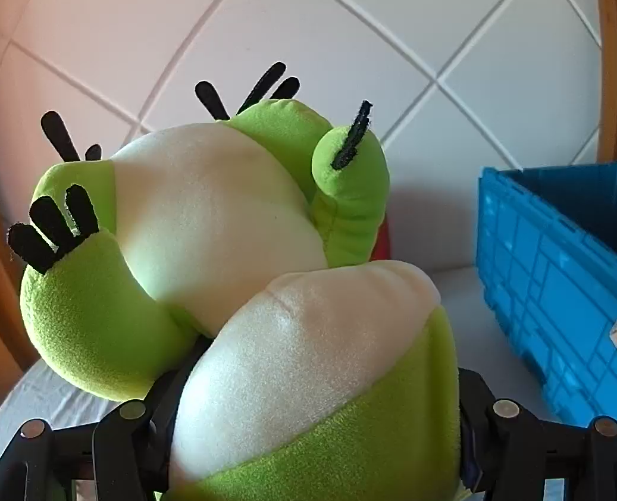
Between pixel (593, 213) and pixel (190, 198), the one that comes first in depth is pixel (190, 198).
In this photo, of pixel (547, 329) and pixel (172, 75), the one closer to the camera is pixel (547, 329).
In camera coordinates, pixel (556, 221) has a depth of 377 millimetres.
The distance between the lens and pixel (120, 323) is 89 millimetres.
